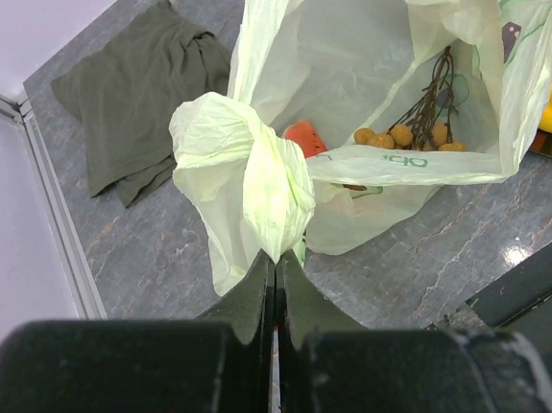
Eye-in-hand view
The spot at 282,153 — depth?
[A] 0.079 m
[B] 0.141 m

[B] 0.141 m

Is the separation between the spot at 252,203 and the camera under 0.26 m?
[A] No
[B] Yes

[B] Yes

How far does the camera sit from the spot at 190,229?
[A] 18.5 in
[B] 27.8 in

[A] 18.5 in

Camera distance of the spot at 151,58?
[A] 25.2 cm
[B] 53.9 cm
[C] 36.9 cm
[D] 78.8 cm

[B] 53.9 cm

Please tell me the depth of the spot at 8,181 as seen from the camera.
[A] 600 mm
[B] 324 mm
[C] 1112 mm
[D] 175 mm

[A] 600 mm

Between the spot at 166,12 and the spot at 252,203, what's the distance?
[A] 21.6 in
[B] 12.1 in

[A] 21.6 in

